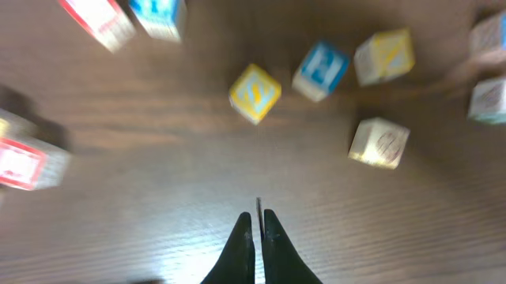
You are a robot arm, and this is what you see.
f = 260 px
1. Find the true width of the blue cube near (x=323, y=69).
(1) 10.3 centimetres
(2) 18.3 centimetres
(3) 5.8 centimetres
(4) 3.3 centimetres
4
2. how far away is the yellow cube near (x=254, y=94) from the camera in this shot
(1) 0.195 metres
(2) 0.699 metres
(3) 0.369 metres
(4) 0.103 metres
1
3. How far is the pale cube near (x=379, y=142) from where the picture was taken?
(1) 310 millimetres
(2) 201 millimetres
2
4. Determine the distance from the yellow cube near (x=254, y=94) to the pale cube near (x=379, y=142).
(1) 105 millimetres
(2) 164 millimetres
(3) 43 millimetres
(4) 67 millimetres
1
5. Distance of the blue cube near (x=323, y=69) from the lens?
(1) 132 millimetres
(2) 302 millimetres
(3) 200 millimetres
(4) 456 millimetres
3
